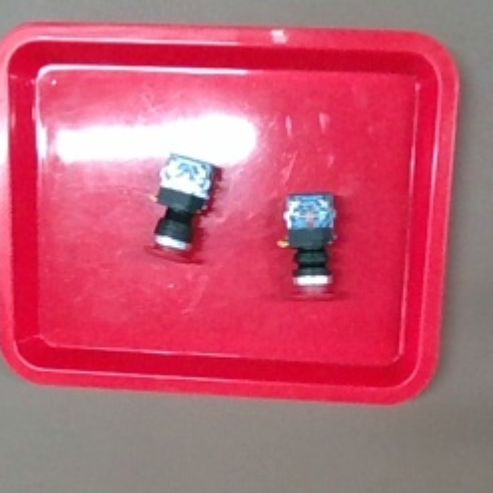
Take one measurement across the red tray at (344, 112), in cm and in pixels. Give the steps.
True size ≈ 26.1 cm
Edge pixels: (216, 391), (226, 28)
Size in the image = √((226 - 216)² + (391 - 28)²) = 363 px
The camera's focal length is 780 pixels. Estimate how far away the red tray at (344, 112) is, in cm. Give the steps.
Depth = focal length × true size / size in the image = 780 × 26.1 / 363 = 56.1 cm
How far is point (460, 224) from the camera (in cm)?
58.1
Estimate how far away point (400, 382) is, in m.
0.578
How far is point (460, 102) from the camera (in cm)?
56.3
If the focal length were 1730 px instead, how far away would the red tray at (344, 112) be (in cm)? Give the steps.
Depth = focal length × true size / size in the image = 1730 × 26.1 / 363 = 124.4 cm
